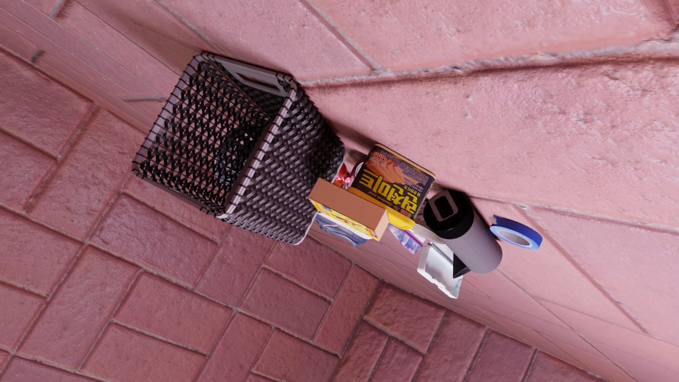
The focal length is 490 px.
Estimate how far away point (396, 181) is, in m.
0.824
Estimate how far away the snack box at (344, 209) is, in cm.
83.7
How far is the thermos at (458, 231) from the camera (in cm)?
94.4
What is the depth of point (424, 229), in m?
1.013
